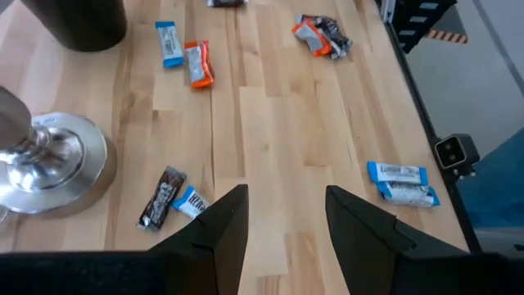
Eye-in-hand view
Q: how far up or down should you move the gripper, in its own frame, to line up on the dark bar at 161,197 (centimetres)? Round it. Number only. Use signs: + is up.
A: -11
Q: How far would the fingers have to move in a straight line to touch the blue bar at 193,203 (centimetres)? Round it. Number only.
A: 25
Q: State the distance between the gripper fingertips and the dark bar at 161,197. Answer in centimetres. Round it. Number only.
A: 26
